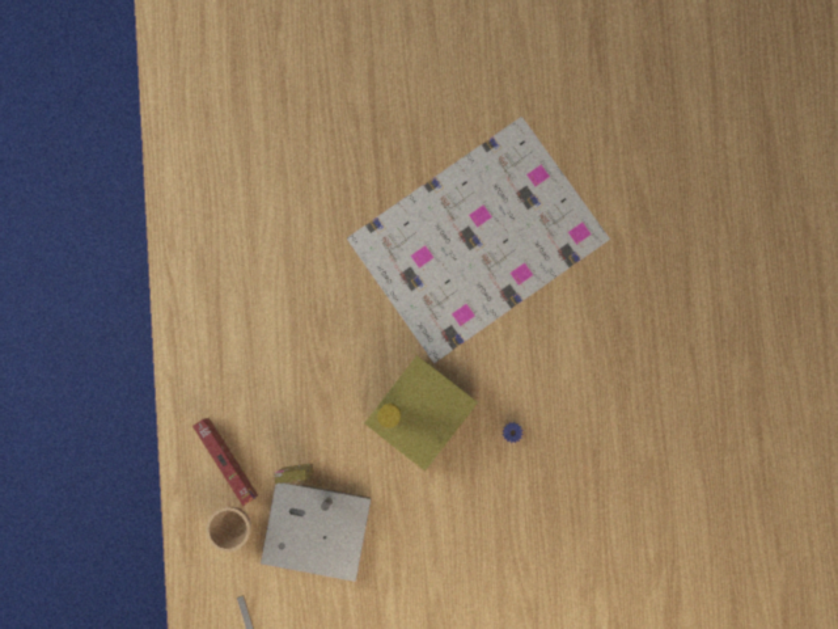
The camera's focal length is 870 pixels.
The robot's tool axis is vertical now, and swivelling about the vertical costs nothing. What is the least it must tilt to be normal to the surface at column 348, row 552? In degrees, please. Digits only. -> 0
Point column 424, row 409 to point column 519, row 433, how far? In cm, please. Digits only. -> 13
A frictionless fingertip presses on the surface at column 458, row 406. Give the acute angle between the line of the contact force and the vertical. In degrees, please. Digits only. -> 0
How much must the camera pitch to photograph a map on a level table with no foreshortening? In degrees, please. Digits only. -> 4
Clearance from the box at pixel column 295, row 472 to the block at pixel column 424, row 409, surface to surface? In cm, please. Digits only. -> 9
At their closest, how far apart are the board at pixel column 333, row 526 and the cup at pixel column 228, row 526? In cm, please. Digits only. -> 2
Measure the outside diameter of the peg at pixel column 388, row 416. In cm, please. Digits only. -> 3
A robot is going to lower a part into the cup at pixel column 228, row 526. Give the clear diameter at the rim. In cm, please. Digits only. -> 5
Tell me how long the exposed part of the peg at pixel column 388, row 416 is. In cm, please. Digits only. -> 7
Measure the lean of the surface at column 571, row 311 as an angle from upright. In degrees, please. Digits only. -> 90
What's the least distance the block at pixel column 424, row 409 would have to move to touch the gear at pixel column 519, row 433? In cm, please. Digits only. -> 5
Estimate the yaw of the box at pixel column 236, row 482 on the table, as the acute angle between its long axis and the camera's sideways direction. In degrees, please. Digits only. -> 57
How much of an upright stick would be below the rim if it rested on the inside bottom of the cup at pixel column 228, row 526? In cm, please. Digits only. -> 4
